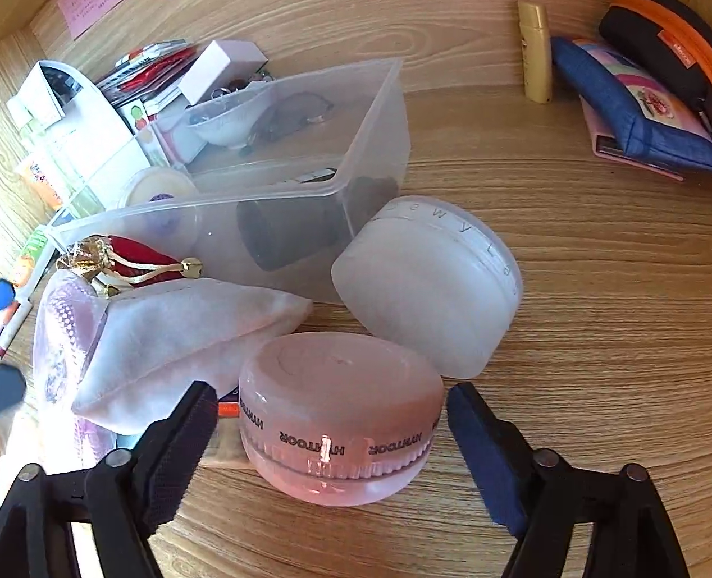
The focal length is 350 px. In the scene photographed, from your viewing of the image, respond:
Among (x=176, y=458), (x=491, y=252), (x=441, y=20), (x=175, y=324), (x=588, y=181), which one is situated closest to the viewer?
(x=176, y=458)

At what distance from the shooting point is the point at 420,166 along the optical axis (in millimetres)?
233

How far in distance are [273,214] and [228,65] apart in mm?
253

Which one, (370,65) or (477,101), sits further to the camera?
(477,101)

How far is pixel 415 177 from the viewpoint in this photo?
0.226 meters

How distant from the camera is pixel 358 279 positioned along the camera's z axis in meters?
0.115

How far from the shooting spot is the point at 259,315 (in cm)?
13.8

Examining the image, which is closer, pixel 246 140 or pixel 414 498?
pixel 414 498

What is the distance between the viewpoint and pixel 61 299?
9.7cm

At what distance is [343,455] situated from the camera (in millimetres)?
79

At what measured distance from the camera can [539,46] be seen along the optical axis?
216mm

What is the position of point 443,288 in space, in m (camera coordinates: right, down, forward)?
(0.025, 0.000, 0.095)

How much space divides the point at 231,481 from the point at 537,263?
0.174 m

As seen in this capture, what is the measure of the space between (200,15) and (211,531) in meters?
0.465

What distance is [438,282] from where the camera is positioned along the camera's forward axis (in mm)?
96

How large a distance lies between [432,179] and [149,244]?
0.180 metres

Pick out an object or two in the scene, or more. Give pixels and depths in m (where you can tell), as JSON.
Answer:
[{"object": "clear plastic bin", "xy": [369, 149]}, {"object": "frosted white jar", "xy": [428, 292], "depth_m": 0.097}, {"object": "pink round jar", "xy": [339, 416], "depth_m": 0.080}, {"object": "pale fabric pouch", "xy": [179, 340], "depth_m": 0.116}]

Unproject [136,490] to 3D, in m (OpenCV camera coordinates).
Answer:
(-0.047, 0.044, 0.056)
